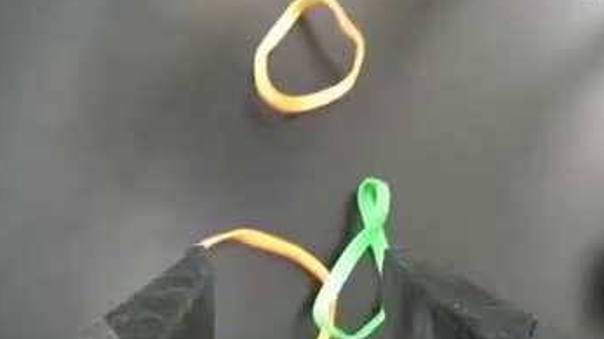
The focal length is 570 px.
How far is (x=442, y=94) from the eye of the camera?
0.302 metres

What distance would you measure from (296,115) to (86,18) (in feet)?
0.332

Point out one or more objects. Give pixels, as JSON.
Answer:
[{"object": "orange band", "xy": [267, 301]}]

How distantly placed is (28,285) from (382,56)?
200 millimetres

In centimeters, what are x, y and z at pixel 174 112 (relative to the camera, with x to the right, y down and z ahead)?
(-5.4, -2.4, 23.3)

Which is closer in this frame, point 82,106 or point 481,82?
point 82,106

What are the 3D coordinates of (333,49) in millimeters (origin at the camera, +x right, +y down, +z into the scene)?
(15, -60, 283)

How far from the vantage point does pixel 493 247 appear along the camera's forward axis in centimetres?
27.5

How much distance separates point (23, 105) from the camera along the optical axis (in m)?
0.208

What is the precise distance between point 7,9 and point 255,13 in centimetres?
11.1

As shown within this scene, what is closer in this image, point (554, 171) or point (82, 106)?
point (82, 106)

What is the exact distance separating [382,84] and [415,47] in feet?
0.119

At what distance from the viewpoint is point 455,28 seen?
327 mm

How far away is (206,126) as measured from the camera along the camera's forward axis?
23.7 cm

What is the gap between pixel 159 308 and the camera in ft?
0.247

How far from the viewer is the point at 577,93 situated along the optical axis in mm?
348

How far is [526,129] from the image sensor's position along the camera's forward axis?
317 mm

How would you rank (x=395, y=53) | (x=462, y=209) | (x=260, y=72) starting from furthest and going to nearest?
(x=395, y=53)
(x=462, y=209)
(x=260, y=72)
